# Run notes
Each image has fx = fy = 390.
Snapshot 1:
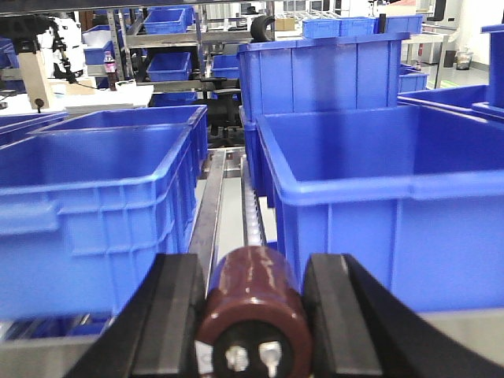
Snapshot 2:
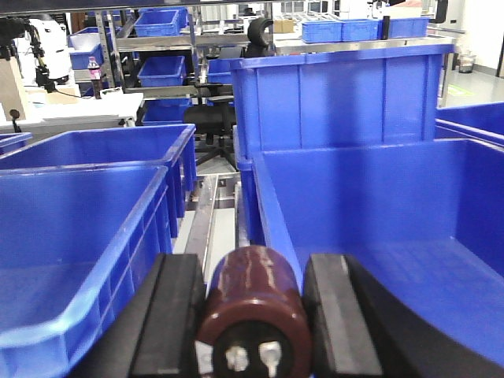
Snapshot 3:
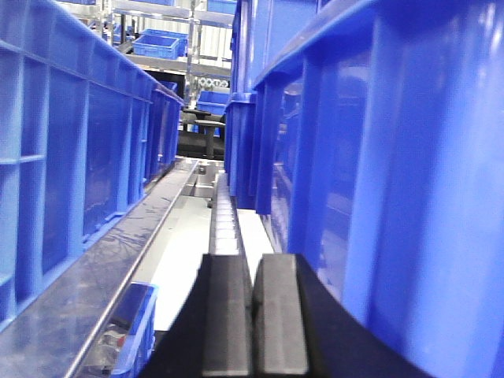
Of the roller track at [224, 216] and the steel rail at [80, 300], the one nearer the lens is the steel rail.
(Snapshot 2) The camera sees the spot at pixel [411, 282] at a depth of 51.9 centimetres.
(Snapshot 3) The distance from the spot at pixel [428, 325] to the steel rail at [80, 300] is 17.9 centimetres.
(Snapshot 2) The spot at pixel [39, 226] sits 63.5 centimetres from the camera.
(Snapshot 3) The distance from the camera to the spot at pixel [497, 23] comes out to 10.0 centimetres.
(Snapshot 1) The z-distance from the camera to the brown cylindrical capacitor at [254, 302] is 8.3 centimetres.
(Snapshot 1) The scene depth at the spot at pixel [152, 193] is 41.7 centimetres.
